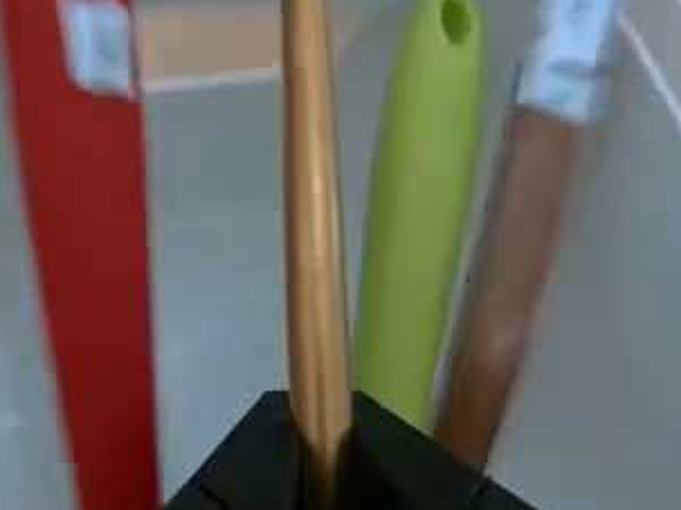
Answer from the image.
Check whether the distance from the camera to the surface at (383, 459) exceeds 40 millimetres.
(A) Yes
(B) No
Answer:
(A) Yes
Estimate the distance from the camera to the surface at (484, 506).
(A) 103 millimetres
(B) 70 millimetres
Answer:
(B) 70 millimetres
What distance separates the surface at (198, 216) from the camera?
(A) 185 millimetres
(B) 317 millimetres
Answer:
(A) 185 millimetres
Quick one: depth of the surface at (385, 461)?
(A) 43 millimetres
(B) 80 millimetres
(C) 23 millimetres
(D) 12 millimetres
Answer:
(B) 80 millimetres
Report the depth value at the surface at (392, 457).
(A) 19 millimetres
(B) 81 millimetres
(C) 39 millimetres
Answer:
(B) 81 millimetres
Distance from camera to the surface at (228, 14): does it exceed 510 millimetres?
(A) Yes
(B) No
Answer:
(B) No
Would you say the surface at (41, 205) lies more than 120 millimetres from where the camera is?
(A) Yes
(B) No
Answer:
(B) No
